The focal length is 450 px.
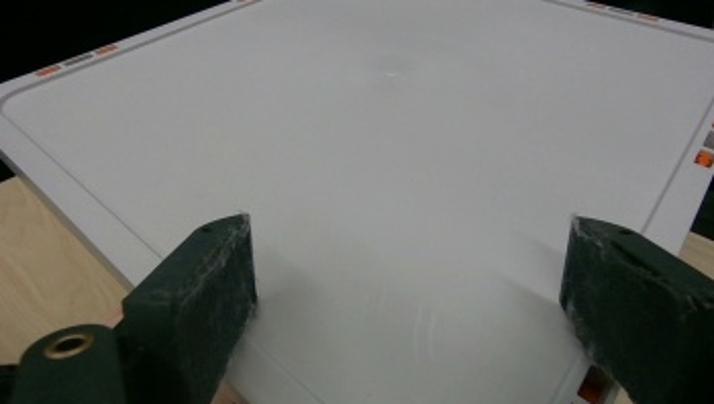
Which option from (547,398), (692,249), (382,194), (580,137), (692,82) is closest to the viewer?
(547,398)

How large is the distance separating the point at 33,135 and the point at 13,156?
0.015 metres

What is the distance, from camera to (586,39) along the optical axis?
22.6cm

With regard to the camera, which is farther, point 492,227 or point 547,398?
point 492,227

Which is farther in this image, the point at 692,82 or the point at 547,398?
the point at 692,82

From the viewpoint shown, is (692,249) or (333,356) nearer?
(333,356)

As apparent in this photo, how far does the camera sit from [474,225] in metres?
0.125

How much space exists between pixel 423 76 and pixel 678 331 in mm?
161

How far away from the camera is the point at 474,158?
0.525 ft

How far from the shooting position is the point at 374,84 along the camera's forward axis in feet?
0.651

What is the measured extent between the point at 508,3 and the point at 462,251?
0.211m

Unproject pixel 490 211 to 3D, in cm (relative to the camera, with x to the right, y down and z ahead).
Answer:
(4.0, 0.3, 13.1)

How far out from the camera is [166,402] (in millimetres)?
67

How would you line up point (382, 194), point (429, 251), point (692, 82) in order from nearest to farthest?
point (429, 251) → point (382, 194) → point (692, 82)

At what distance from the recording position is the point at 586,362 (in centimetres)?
8.6

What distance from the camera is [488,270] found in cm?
10.7

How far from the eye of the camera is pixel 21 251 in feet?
1.155

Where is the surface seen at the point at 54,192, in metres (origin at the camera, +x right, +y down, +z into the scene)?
(-0.091, -0.003, 0.135)

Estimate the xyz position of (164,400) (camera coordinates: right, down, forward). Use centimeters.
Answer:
(-2.9, 3.0, 6.7)

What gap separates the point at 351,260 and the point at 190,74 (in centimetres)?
13.6

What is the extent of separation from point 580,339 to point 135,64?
0.210 m

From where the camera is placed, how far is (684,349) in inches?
2.42

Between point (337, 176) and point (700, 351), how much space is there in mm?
109
